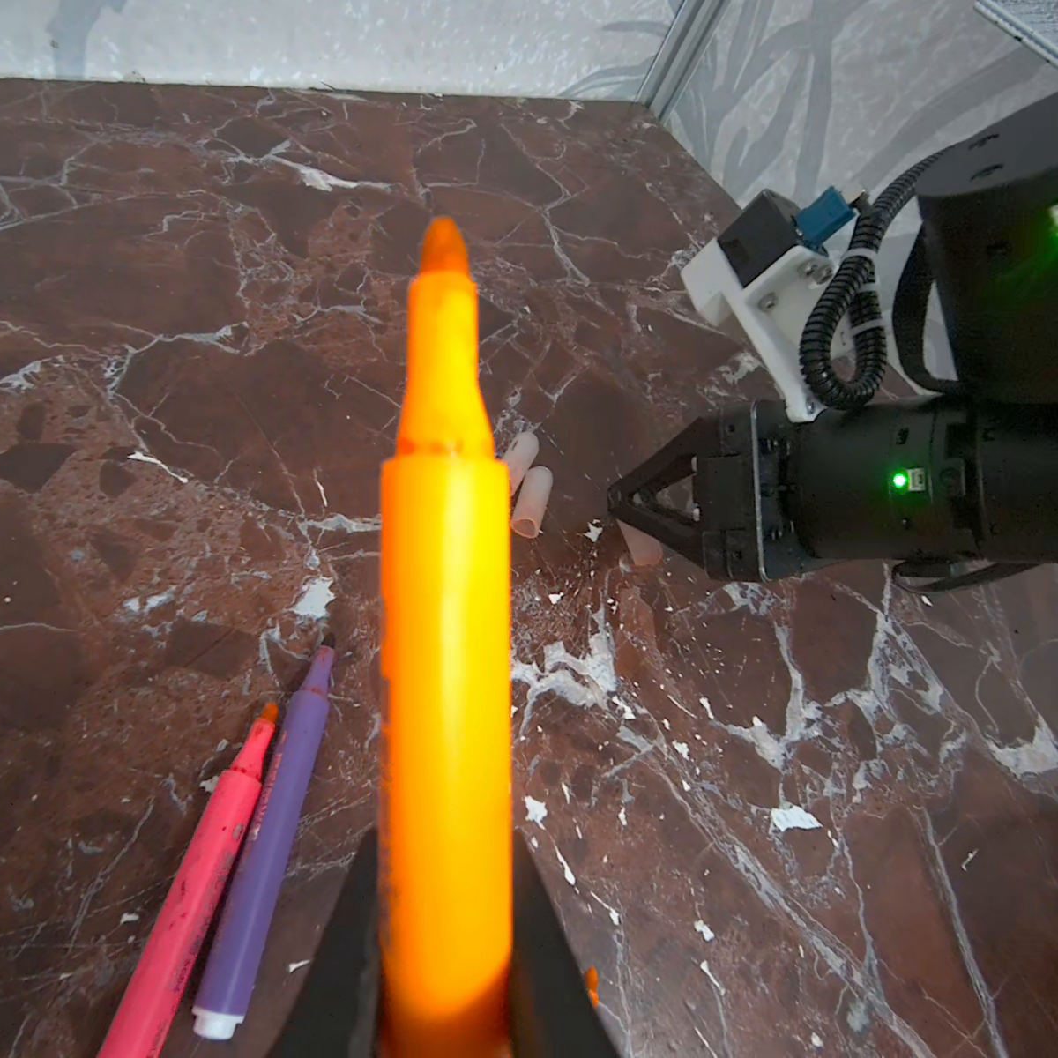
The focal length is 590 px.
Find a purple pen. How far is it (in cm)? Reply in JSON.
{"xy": [273, 825], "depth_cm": 20.4}
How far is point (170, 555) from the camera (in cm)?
25.0
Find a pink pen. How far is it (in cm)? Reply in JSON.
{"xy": [201, 880], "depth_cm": 9.0}
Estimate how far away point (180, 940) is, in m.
0.082
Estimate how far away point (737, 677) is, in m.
0.311
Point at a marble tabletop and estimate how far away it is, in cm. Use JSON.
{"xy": [64, 274], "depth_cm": 30.4}
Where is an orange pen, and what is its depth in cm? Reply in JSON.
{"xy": [445, 642], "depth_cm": 6.3}
